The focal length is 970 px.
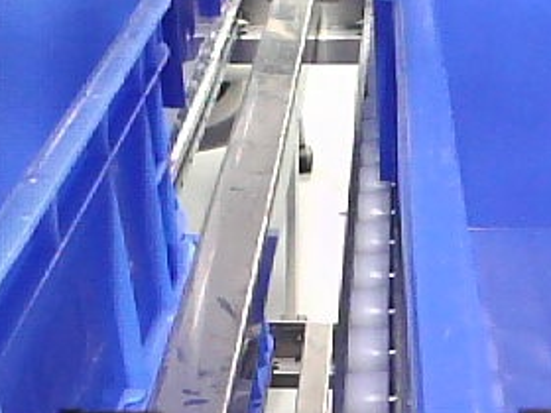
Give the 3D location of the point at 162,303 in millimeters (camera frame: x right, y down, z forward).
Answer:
(-61, 53, 525)

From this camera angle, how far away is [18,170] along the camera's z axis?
1.874 feet

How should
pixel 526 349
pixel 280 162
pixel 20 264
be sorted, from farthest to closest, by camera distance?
1. pixel 280 162
2. pixel 526 349
3. pixel 20 264

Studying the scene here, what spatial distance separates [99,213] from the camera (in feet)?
1.323

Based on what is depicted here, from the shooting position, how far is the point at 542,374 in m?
0.455

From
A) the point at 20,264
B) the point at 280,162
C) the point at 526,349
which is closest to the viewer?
the point at 20,264

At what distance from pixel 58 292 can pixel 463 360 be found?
0.573 feet

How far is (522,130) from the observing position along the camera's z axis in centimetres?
52.4

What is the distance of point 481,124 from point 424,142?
0.223 metres

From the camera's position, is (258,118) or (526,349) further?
(258,118)

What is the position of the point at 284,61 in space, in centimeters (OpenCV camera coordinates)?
(0.7, -12.3, 82.0)

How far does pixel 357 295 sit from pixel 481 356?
27.1 centimetres

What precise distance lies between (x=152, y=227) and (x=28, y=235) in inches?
6.35

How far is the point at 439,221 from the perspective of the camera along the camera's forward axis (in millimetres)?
277

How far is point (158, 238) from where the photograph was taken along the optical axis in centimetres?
49.3

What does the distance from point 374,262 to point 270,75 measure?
31.3 cm

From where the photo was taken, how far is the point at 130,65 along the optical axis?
1.419ft

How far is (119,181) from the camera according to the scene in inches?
16.77

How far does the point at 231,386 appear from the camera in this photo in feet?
1.450

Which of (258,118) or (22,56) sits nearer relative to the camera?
(22,56)

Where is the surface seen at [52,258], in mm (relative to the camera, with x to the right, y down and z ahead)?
(-77, 18, 341)

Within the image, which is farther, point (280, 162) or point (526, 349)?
point (280, 162)

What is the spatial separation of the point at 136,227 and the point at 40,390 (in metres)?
0.125
